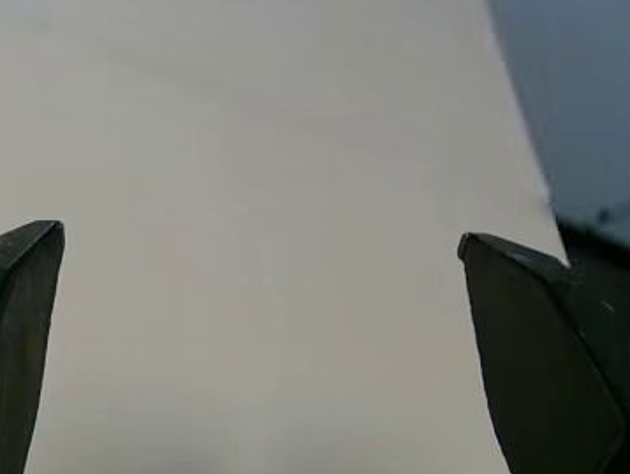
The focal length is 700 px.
Question: how far between the spot at (564, 473) and the spot at (483, 319)
(Unit: centimeters) Tell me briefly.
Answer: The distance is about 2.9 centimeters.

Question: What's the camera depth reading for the spot at (625, 377) in centimeters? Tell me briefly.
Answer: It's 9.0 centimeters away.

Question: For the spot at (483, 319) and the spot at (585, 328), which is farther from the camera? Tell me briefly.
Answer: The spot at (483, 319) is further away.

Question: How far away does the spot at (534, 330) sit from the point where this was shot in centimeters? Tell me briefly.
Answer: I'd estimate 10.6 centimeters.

Question: Range to the spot at (564, 473) in centimeters? Tell me briefly.
Answer: About 9.8 centimeters from the camera.

Question: Can you tell how far the spot at (523, 295) is from the camera in centimeters? Tell me briefly.
Answer: Close to 10.9 centimeters.

